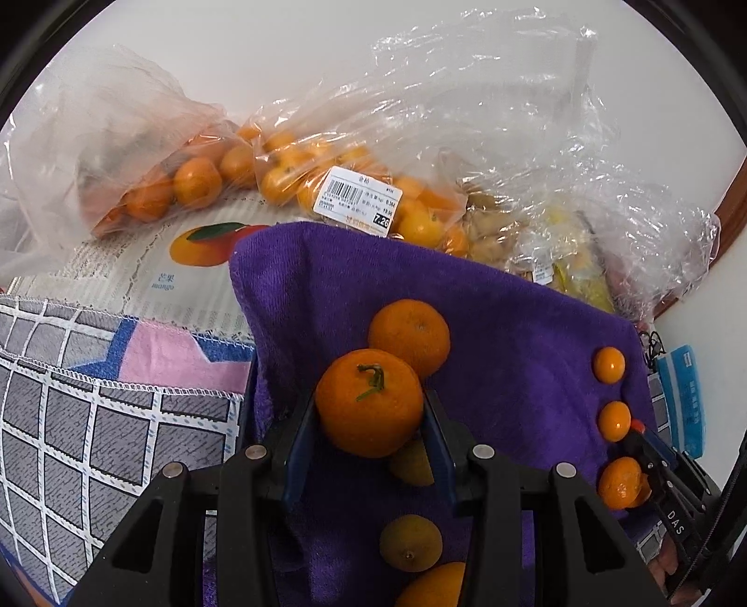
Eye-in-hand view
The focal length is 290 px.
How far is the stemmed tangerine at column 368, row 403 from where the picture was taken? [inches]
4in
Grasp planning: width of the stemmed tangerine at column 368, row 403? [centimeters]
4cm
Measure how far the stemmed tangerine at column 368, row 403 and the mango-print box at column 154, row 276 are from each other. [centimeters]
15cm
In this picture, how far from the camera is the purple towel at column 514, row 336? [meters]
0.19m
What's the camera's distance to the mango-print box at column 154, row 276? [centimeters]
14cm
